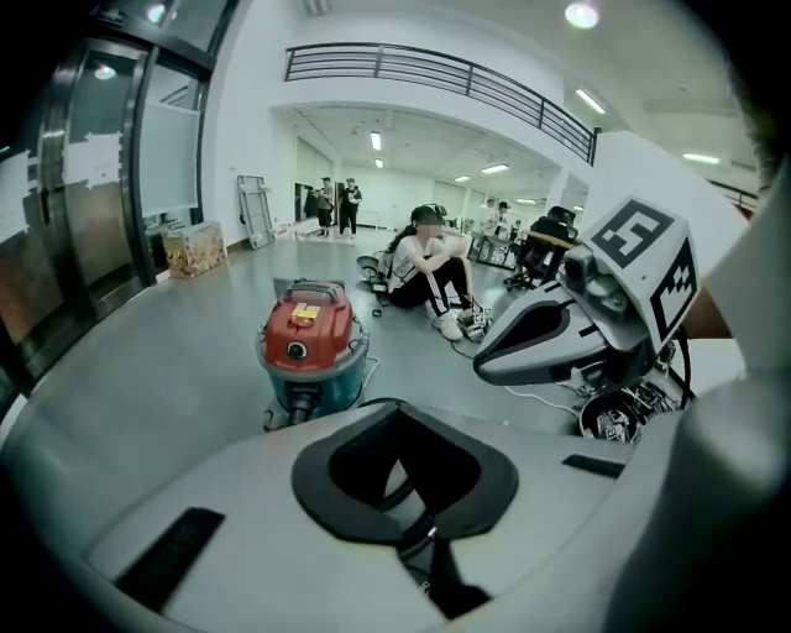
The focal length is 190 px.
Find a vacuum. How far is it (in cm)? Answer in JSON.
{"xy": [312, 344], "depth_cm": 39.2}
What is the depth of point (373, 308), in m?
1.396
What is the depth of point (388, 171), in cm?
586.8
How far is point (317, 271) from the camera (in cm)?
192.4
